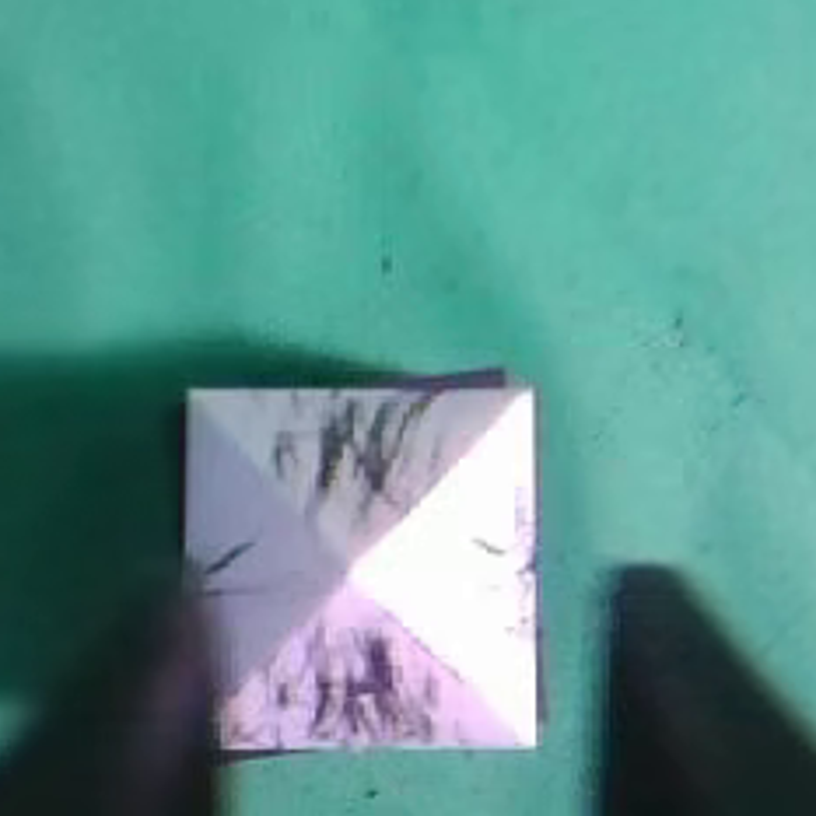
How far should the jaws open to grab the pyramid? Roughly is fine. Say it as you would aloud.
Six centimetres
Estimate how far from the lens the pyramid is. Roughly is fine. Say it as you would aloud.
Twenty-nine centimetres
